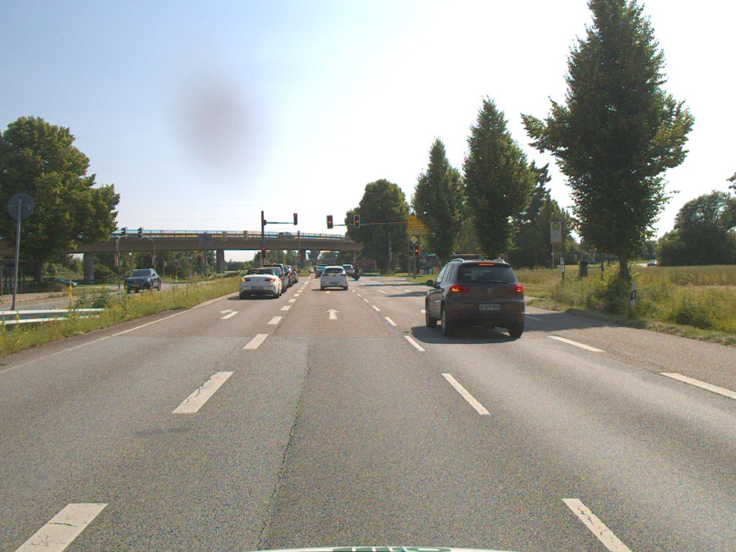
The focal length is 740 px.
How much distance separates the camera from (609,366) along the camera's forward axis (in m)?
11.9

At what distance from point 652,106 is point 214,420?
2301 cm

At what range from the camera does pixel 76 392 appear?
29.8 feet

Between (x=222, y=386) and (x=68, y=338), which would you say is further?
(x=68, y=338)

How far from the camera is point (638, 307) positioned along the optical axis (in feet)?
80.6

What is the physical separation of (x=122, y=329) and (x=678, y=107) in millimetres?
20751

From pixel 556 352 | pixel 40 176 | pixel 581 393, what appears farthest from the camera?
pixel 40 176

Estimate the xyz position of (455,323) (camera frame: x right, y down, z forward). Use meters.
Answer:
(1.83, 0.96, 15.67)

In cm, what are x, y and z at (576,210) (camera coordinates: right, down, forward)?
(774, -231, 2770)

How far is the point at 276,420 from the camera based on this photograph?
7.48 m

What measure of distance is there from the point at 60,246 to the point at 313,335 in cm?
5659

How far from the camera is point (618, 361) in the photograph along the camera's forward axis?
489 inches

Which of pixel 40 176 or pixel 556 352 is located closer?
pixel 556 352

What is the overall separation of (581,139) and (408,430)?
74.5 ft

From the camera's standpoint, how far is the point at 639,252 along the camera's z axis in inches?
1078

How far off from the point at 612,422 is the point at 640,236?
70.0 ft

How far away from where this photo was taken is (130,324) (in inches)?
780

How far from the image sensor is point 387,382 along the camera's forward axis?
998 centimetres

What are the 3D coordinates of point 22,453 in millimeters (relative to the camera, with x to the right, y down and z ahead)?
(-2872, 1408, 6129)

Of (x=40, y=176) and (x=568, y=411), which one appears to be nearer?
(x=568, y=411)

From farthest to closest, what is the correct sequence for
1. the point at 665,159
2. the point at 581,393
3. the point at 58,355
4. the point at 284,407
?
the point at 665,159 → the point at 58,355 → the point at 581,393 → the point at 284,407

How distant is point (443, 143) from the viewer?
6646 cm

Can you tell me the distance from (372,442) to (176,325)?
13.8 meters
